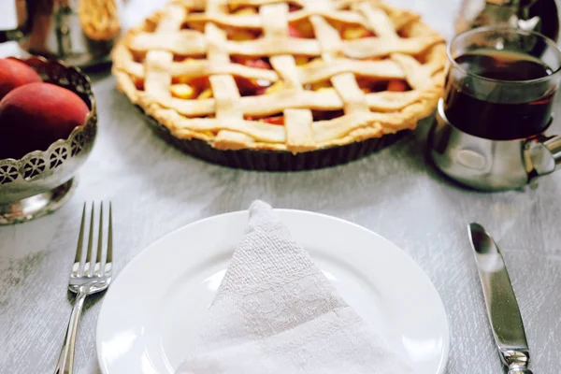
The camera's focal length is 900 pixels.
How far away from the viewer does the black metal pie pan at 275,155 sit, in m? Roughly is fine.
0.63 m

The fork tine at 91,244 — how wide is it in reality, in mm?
3 mm

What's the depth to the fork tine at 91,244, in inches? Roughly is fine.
23 in

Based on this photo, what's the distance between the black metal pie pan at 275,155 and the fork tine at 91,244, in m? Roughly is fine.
0.14 m

